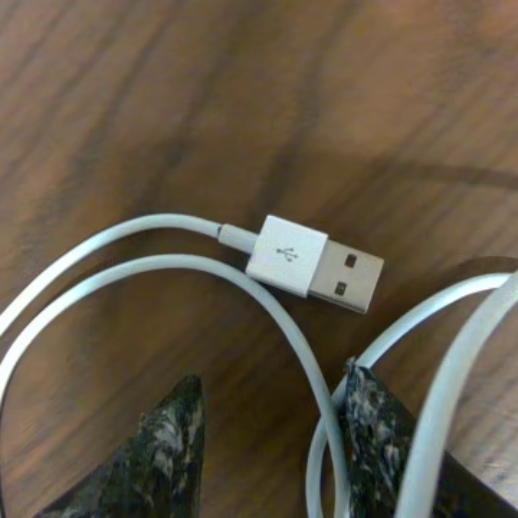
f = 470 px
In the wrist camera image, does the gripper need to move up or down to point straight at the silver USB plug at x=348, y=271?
Up.
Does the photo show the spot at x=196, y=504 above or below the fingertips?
Below.
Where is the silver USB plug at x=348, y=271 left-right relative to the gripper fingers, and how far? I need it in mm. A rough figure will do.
Right: 16 mm.
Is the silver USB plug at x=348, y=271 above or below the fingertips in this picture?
Above.
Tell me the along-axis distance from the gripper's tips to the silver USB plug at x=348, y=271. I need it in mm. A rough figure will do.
Around 14 mm.
